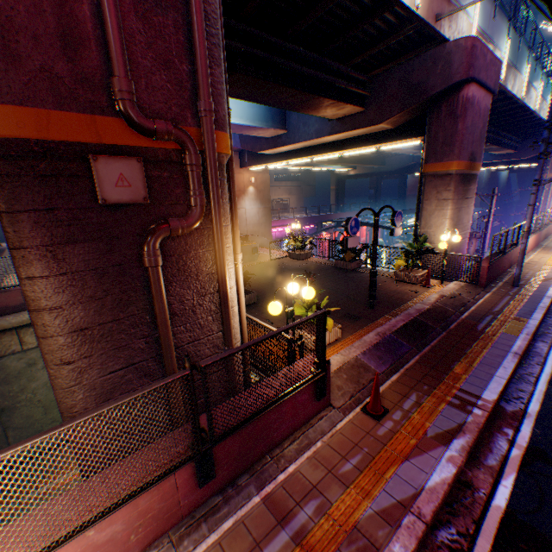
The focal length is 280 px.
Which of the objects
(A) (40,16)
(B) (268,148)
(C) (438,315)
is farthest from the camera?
(B) (268,148)

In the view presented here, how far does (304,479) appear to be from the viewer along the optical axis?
4.11m

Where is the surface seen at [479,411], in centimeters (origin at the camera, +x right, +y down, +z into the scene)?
(385, 256, 521)

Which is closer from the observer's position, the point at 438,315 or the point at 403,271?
the point at 438,315

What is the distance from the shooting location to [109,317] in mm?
3961

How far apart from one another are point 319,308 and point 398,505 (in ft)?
9.39

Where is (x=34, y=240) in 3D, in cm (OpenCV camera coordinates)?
(-289, -43, 330)

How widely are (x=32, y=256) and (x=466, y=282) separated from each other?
532 inches

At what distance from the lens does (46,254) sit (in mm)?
3385

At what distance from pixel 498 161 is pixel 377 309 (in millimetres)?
38963

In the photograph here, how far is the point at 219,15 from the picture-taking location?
425cm

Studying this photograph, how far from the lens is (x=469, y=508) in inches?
151

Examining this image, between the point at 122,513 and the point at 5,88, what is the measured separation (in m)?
4.71

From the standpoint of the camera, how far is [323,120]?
15008 mm

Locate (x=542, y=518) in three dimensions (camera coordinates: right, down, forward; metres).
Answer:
(3.57, 3.24, 3.69)

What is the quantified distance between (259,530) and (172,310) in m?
3.24

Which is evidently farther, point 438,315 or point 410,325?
point 438,315

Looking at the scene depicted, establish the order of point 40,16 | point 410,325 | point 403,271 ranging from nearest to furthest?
point 40,16, point 410,325, point 403,271

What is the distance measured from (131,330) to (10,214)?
6.68 ft

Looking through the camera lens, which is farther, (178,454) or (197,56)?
(197,56)

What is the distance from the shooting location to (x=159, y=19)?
11.9ft

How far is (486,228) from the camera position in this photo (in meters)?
18.0

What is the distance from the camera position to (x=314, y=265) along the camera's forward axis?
51.3 ft
